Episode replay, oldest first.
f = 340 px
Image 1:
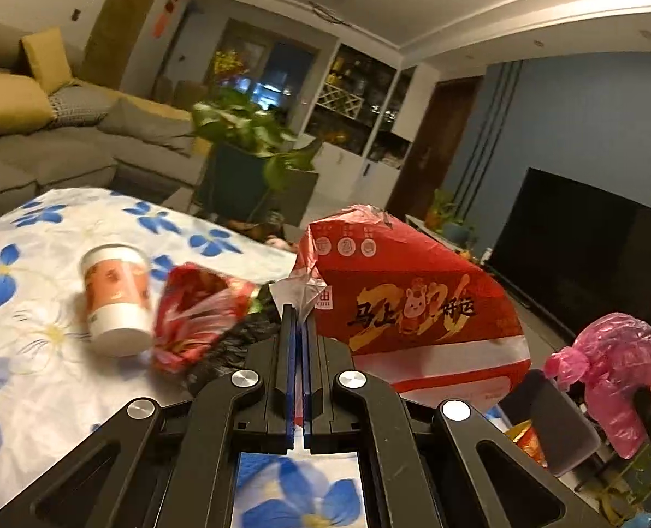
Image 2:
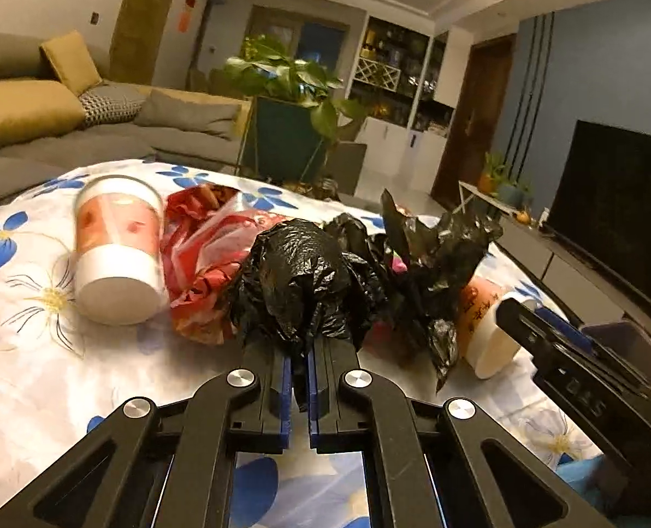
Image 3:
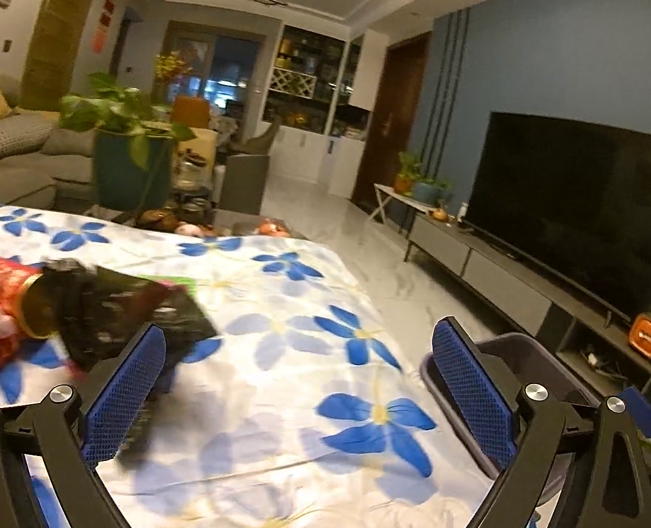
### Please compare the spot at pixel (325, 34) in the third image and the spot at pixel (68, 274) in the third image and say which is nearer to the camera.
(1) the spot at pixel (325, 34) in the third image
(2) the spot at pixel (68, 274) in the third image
2

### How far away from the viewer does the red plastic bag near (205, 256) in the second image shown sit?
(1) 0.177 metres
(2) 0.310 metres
1

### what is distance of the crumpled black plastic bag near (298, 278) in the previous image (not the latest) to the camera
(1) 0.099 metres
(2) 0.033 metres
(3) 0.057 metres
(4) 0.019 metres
1

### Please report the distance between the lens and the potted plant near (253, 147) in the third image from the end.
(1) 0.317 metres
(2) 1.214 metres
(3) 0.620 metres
3

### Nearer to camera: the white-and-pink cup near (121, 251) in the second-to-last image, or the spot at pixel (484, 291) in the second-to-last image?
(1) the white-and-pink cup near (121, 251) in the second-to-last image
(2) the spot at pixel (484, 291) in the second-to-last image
1

